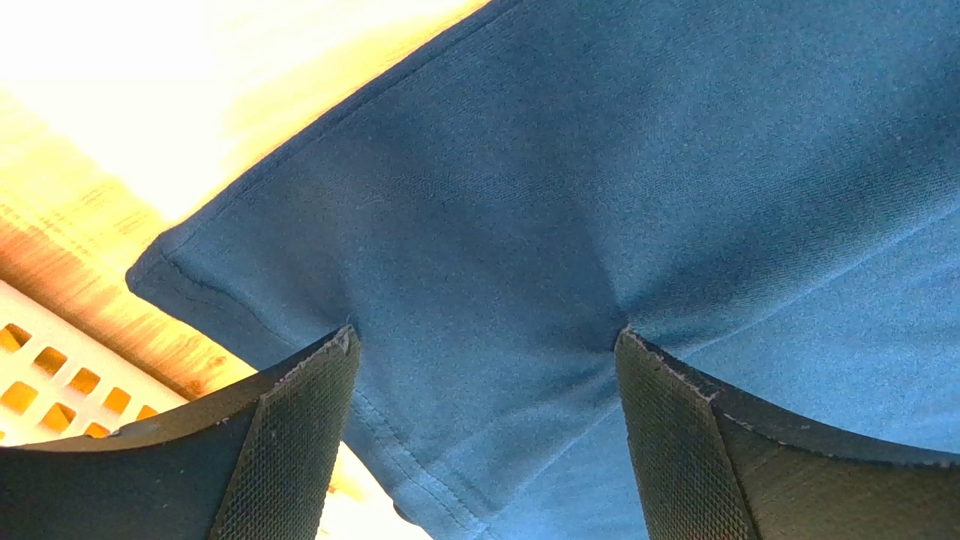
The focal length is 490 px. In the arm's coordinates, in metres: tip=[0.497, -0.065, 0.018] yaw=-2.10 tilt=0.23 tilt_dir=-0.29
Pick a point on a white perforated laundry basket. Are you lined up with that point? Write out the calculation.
White perforated laundry basket: at (75, 392)
Where the gripper would land: (484, 330)
Gap right in the image ≈ -0.127 m
Gap up in the image ≈ -0.015 m
Image right, in the arm's axes = (cos(yaw), sin(yaw)) = (cos(-2.10), sin(-2.10)) = (-0.505, -0.863)
Image up, in the arm's axes = (-sin(yaw), cos(yaw)) = (0.863, -0.505)
Move = gap right × image right + gap up × image up = -0.127 × (-0.505, -0.863) + (-0.015) × (0.863, -0.505) = (0.051, 0.117) m
New position = tip + move = (0.497, -0.065) + (0.051, 0.117) = (0.548, 0.052) m
Distance to move = √(0.051² + 0.117²) = 0.128 m
Lined up (within 0.02 m)? 0.128 ≥ 0.02, so no
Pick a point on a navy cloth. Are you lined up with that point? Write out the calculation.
Navy cloth: at (664, 166)
Where the gripper would land: (484, 330)
Gap right in the image ≈ 0.042 m
Gap up in the image ≈ 0.056 m
Image right, in the arm's axes = (cos(yaw), sin(yaw)) = (cos(-2.10), sin(-2.10)) = (-0.505, -0.863)
Image up, in the arm's axes = (-sin(yaw), cos(yaw)) = (0.863, -0.505)
Move = gap right × image right + gap up × image up = 0.042 × (-0.505, -0.863) + 0.056 × (0.863, -0.505) = (0.027, -0.065) m
New position = tip + move = (0.497, -0.065) + (0.027, -0.065) = (0.524, -0.130) m
Distance to move = √(0.027² + (-0.065)²) = 0.070 m
Lined up (within 0.02 m)? 0.070 ≥ 0.02, so no
